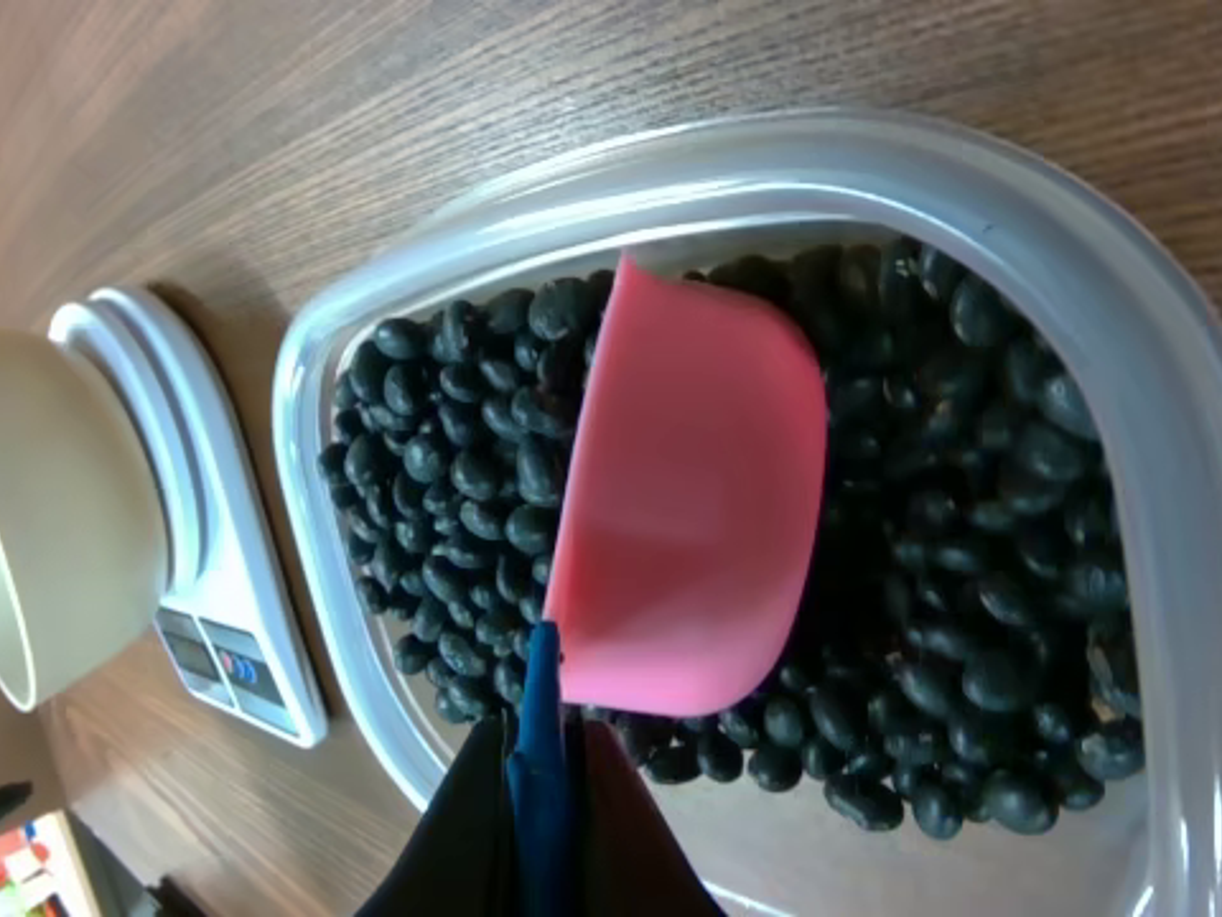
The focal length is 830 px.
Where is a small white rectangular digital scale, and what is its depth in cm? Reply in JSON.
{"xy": [225, 622], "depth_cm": 38.0}
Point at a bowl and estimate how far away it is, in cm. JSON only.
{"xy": [21, 447], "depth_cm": 29.3}
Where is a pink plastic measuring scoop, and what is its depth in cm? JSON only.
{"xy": [744, 487], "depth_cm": 12.0}
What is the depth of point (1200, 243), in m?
0.12
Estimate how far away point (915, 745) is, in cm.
12.6
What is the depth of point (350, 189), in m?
0.26
